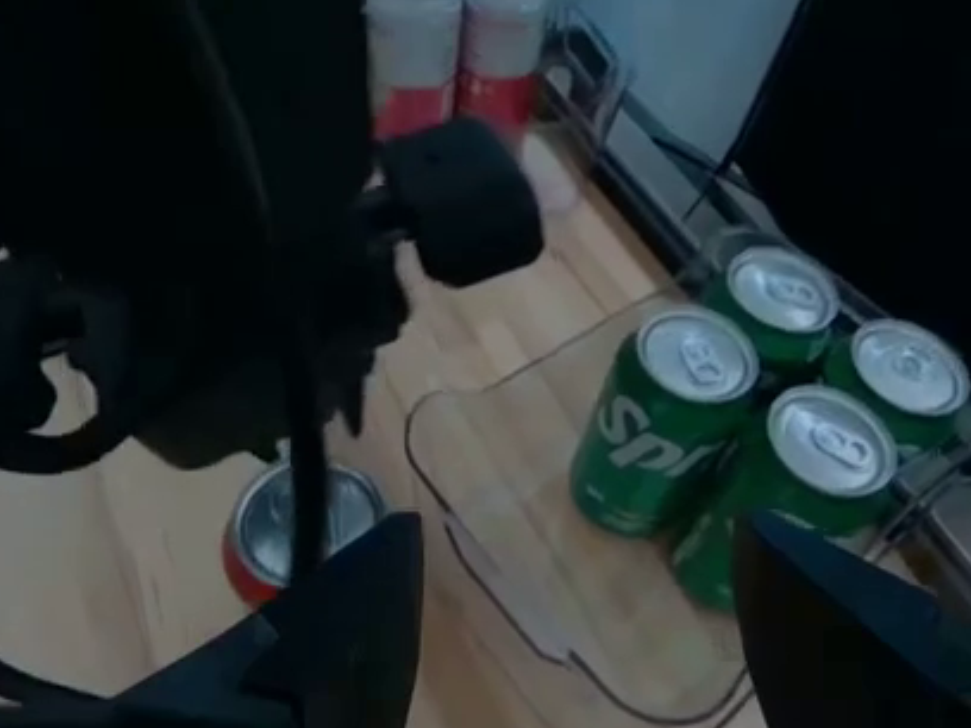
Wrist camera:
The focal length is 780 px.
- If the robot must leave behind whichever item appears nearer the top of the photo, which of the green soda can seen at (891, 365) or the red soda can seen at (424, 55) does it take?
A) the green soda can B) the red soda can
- A
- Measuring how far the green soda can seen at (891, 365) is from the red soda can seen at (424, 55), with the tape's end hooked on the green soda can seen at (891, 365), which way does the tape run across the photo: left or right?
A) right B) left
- B
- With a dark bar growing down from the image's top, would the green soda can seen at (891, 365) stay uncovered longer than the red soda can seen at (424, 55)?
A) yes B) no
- A
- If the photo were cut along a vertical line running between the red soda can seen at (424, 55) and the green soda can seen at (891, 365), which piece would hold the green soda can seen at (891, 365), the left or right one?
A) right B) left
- A
